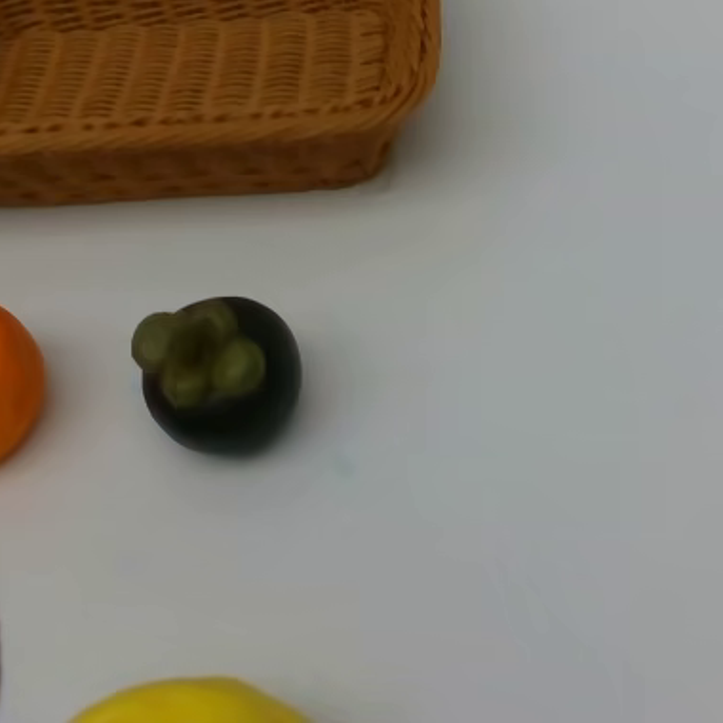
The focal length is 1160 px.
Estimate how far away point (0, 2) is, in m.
0.678
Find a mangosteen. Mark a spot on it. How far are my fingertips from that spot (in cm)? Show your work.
Where the fingertips would meet: at (387, 556), depth ≈ 12.0 cm
Mangosteen: at (217, 360), depth ≈ 42.4 cm
Ahead = object depth - fingertip depth = 42.4 - 12.0 = 30.4 cm
Right of the fingertips ≈ -5.6 cm
Down from the fingertips ≈ 0.4 cm
Distance = sqrt(ahead^2 + right^2 + down^2) = sqrt(30.4^2 + (-5.6)^2 + 0.4^2) = 30.9 cm
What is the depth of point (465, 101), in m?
0.590
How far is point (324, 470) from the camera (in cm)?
44.7
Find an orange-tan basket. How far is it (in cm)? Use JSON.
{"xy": [217, 48], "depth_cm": 65.9}
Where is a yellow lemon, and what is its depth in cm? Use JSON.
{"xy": [193, 693], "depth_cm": 34.3}
